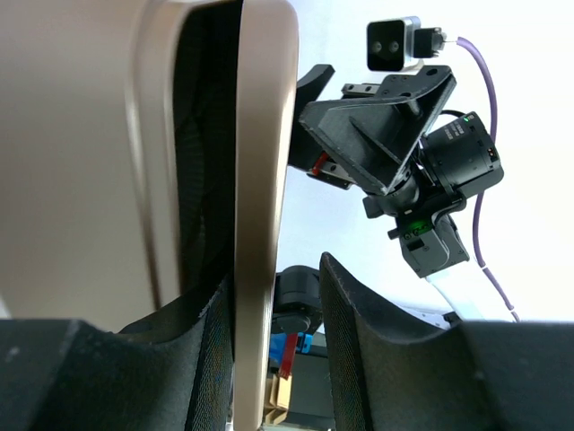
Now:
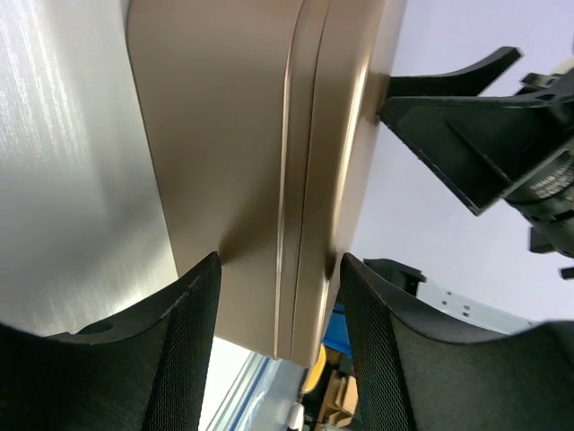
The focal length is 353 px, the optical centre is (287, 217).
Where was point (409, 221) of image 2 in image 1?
[316, 223]
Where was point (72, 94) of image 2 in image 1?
out of view
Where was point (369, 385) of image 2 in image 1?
on the gripper
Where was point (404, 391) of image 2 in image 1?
on the gripper
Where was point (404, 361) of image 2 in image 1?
on the gripper
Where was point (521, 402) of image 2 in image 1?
on the gripper
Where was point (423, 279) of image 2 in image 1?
hidden
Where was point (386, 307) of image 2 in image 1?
on the gripper
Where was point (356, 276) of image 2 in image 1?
on the gripper
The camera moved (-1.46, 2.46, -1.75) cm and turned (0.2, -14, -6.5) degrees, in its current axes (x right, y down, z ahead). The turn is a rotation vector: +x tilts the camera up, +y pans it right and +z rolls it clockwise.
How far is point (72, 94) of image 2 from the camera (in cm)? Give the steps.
In image 1: out of view, so can't triangulate
Estimated depth: about 9.5 cm
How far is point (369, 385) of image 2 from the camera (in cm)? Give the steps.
In image 1: it moves with the camera, so can't triangulate
Estimated depth: about 9.5 cm
